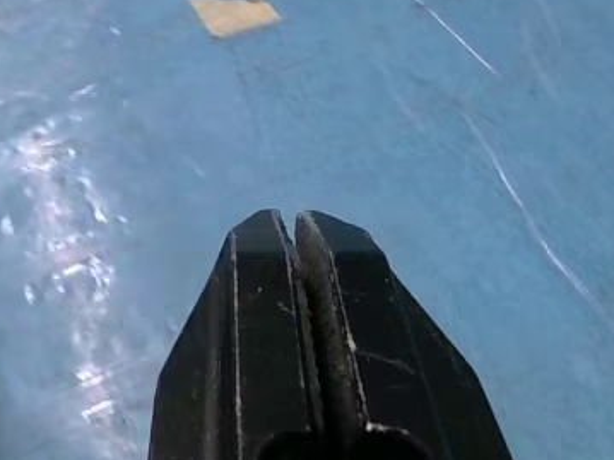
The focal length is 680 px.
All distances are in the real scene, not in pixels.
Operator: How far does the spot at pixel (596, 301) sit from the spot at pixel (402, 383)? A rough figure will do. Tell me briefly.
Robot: Roughly 5 in.
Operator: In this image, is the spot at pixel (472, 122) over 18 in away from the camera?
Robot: no
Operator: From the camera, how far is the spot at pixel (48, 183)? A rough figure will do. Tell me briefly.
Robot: Maybe 8 in.
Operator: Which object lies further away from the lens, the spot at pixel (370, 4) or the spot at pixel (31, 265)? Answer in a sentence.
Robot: The spot at pixel (370, 4) is the more distant one.
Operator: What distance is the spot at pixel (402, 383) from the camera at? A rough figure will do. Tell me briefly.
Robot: 3 in.
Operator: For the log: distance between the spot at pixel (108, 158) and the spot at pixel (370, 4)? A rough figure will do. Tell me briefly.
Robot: roughly 4 in
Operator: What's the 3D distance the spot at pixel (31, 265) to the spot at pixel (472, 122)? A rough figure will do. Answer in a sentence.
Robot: I'd say 5 in.
